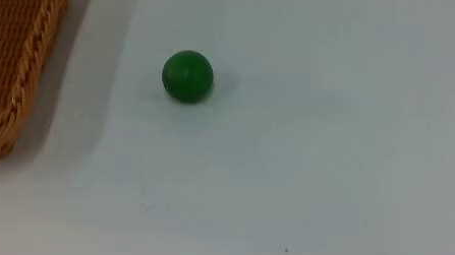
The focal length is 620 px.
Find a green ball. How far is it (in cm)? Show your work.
Position in the image: (187, 76)
Edges: (187, 51), (187, 103)
Size in the image = 103 - 51 = 52 px
Real size ≈ 4.5 cm
Depth = focal length * real size / size in the image = 620 * 4.5 / 52 = 53.7 cm
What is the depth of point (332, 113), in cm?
53.3
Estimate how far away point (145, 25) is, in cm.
62.0
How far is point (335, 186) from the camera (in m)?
0.482
